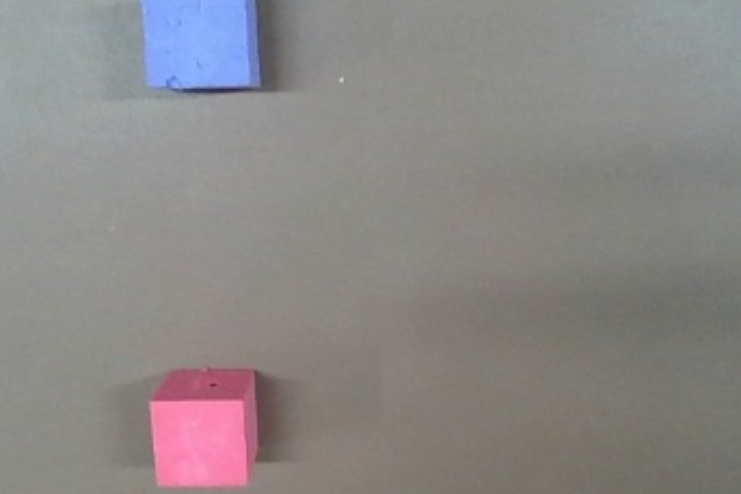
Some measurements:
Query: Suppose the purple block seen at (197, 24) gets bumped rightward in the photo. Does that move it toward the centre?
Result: Yes
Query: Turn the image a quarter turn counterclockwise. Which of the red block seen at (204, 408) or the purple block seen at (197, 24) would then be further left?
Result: The purple block
